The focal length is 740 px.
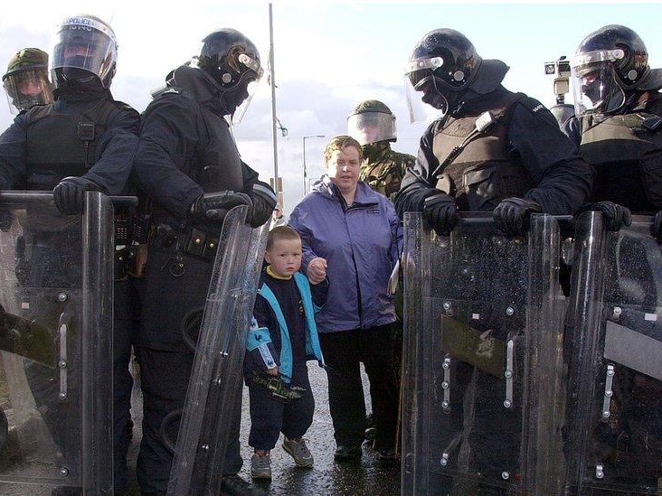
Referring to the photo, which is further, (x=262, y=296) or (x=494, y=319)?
(x=262, y=296)

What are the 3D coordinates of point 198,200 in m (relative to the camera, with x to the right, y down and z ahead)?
(-0.56, -0.20, 3.15)

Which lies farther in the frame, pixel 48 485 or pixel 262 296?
pixel 262 296

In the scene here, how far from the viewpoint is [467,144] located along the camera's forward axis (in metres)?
3.31

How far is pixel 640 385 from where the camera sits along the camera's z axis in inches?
110

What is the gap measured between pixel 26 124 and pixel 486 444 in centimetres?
254

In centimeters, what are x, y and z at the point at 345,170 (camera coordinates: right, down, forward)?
(9, -45, 425)

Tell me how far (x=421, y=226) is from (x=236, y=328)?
914 millimetres

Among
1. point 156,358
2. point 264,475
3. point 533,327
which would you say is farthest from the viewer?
point 264,475

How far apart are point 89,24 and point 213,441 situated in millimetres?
2036

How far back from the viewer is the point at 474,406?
9.63 feet

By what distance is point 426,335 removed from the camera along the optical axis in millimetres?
3048

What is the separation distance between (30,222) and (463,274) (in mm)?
1772

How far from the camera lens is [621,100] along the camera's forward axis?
11.3 ft

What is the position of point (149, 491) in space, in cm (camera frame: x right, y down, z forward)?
(-79, 107, 324)

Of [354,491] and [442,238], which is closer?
[442,238]

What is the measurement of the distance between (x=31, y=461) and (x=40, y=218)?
98 centimetres

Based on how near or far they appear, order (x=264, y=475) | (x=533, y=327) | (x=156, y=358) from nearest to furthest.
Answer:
(x=533, y=327), (x=156, y=358), (x=264, y=475)

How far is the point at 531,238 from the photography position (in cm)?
279

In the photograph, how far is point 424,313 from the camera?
3.06m

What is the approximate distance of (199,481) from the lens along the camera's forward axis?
3.08m

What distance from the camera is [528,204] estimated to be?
2814 mm

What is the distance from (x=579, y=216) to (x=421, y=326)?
77cm
